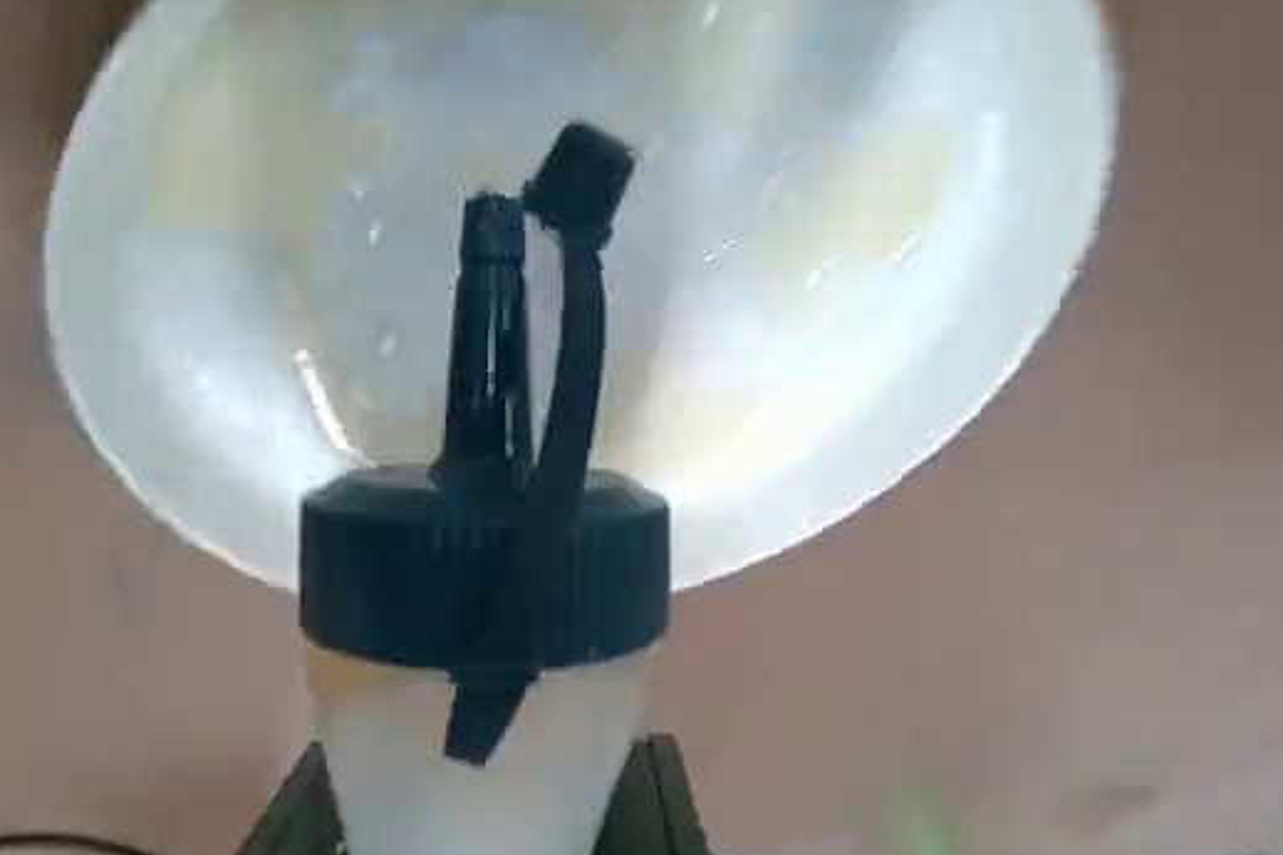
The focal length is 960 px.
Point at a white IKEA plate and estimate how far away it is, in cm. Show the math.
Position in the image: (850, 70)
Edges: (48, 230), (1093, 230)
Apparent size = 1093 - 48 = 1045 px
Real size ~ 17.3 cm
Depth = focal length * real size / apparent size = 960 * 17.3 / 1045 = 15.9 cm
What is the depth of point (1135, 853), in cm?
80.6
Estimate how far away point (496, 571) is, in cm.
10.2
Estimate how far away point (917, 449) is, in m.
0.215
